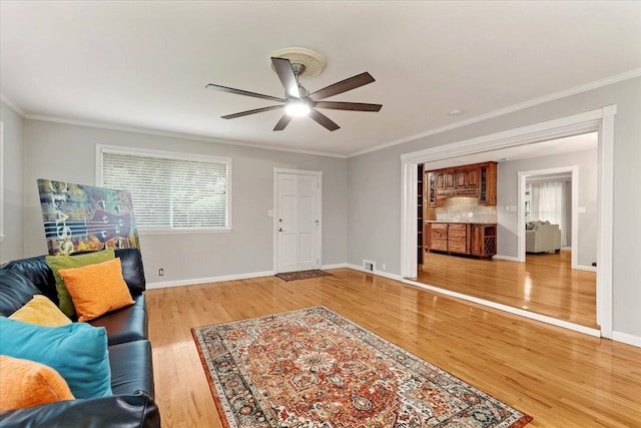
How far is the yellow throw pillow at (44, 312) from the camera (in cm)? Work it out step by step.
Edge pixels: (14, 312), (72, 322)
Physical span ~ 28.8 cm
Span in pixels = sqrt((72 - 14)**2 + (322 - 312)**2) = 59 px
Focal length ~ 300 px
Distance = focal length * physical span / span in pixels = 300 * 28.8 / 59 = 146.4 cm
